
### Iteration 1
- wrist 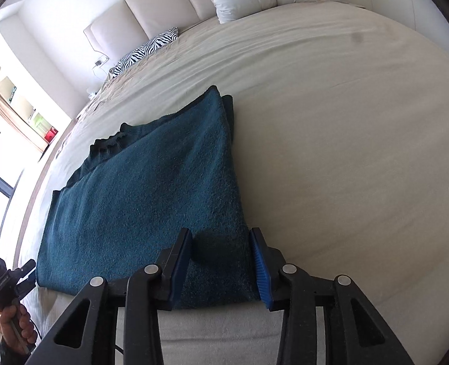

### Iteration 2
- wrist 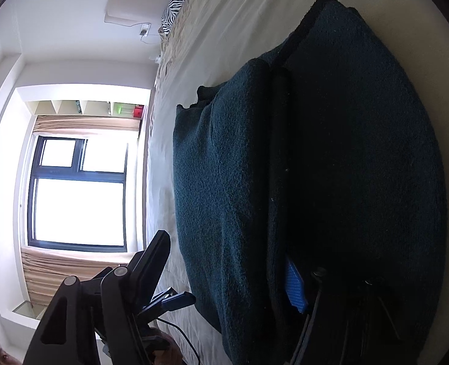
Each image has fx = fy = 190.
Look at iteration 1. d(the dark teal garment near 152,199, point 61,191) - 377 mm
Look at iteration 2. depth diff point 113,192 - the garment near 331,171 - 2320 mm
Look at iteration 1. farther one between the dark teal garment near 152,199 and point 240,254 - The dark teal garment near 152,199
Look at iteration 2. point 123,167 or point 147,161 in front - Point 147,161
